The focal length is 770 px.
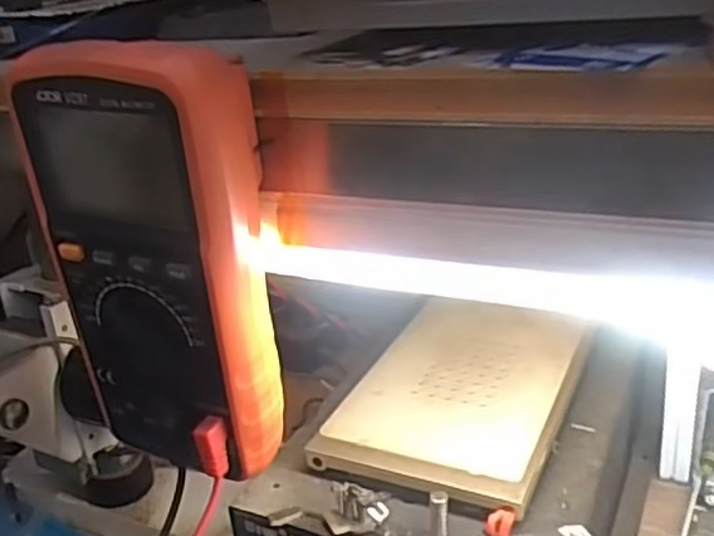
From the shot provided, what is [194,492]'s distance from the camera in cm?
49.7

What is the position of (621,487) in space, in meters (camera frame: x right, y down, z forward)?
(0.162, 0.134, 0.482)

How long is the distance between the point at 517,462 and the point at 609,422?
0.269 ft

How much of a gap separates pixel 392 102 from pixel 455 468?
0.187 meters

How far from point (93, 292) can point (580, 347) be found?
28.2 centimetres

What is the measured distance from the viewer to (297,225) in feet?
1.003

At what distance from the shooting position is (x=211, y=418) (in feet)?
1.004

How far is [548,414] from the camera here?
40.4cm

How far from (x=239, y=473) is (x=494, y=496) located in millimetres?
115

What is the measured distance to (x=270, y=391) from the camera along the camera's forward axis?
1.033ft

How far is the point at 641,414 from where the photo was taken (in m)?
0.525

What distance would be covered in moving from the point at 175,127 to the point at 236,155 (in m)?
0.027

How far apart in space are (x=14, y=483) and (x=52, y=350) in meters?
0.162

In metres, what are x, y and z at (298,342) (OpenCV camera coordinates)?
(-0.045, 0.058, 0.594)

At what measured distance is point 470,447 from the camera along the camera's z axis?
1.254 ft

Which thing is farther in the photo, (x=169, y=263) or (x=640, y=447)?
(x=640, y=447)

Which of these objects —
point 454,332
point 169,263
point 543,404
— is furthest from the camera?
point 454,332

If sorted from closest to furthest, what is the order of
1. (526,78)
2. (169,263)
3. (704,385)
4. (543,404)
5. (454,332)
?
1. (526,78)
2. (169,263)
3. (543,404)
4. (454,332)
5. (704,385)

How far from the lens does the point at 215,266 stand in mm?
273

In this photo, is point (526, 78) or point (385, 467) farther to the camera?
point (385, 467)

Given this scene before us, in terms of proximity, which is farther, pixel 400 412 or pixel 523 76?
pixel 400 412

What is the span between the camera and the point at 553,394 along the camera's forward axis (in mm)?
418

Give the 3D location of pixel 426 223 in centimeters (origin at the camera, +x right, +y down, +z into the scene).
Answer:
(2.5, -1.6, 28.5)
